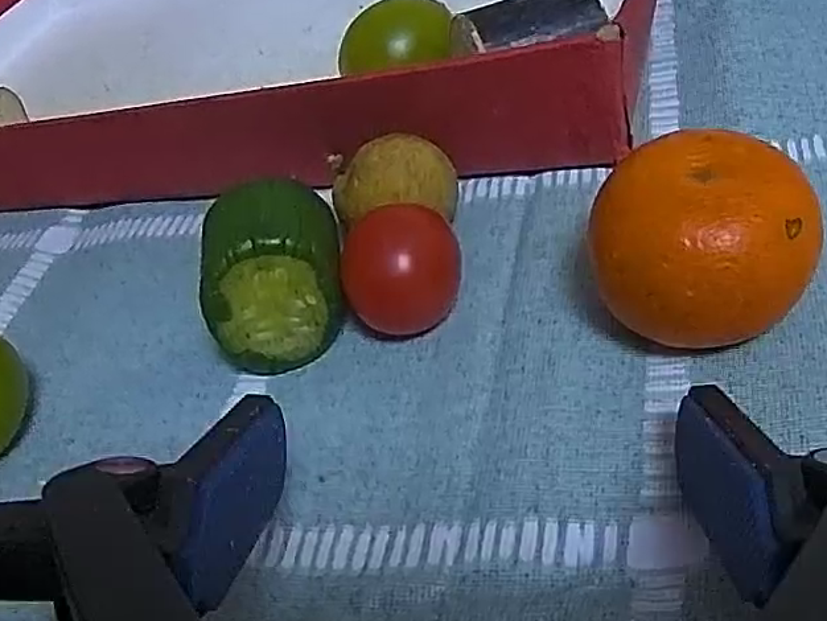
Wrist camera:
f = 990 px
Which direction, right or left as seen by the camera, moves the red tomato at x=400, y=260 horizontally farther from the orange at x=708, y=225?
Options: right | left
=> left
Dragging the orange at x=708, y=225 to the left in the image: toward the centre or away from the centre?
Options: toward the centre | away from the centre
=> toward the centre
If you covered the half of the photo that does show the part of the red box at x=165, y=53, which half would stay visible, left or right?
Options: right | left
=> right
